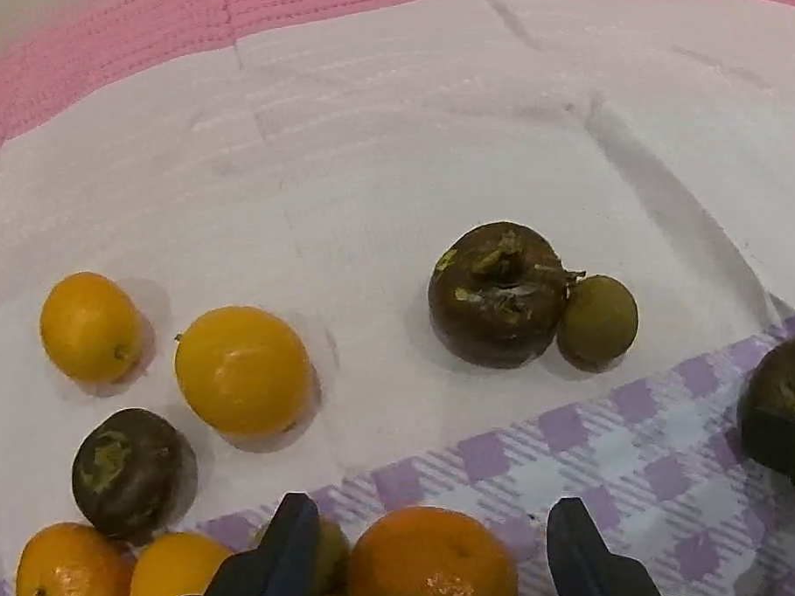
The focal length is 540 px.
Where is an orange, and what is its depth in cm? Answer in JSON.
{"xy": [430, 578], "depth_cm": 10.4}
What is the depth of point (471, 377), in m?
0.16
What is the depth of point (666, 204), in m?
0.19
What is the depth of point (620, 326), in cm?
15.1
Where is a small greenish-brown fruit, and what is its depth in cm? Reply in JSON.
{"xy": [601, 310], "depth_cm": 15.0}
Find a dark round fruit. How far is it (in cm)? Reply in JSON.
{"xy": [124, 480], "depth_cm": 12.8}
